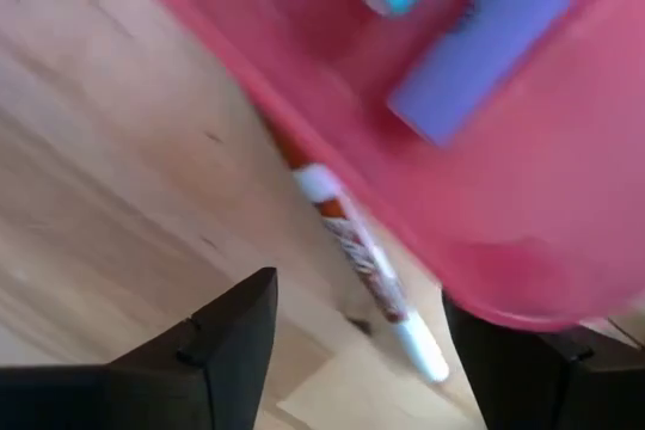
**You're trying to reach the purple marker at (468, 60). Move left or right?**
Should be right.

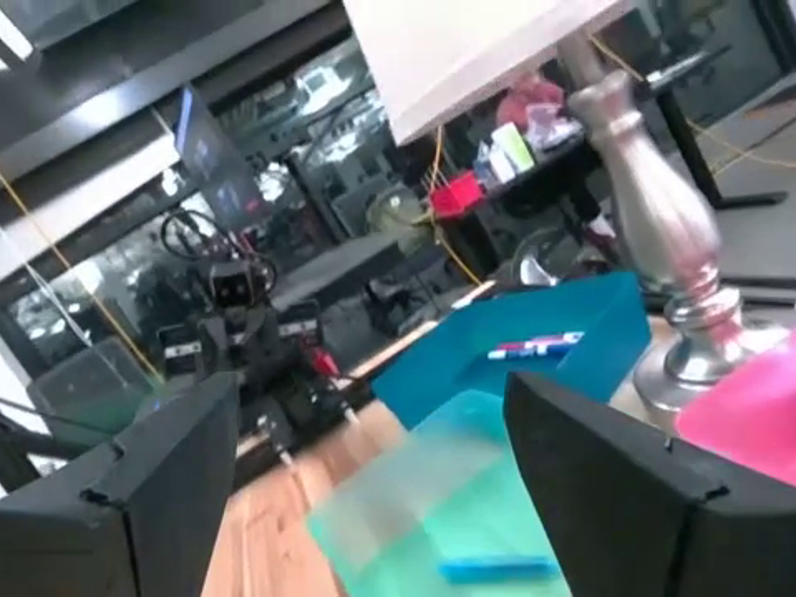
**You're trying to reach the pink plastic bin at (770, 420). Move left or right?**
Should be right.

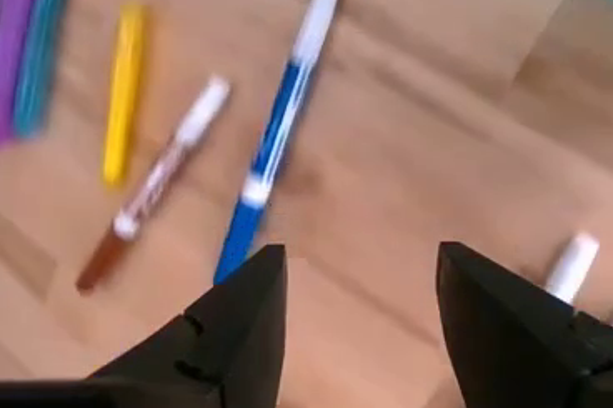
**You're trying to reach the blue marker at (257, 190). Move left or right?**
Should be left.

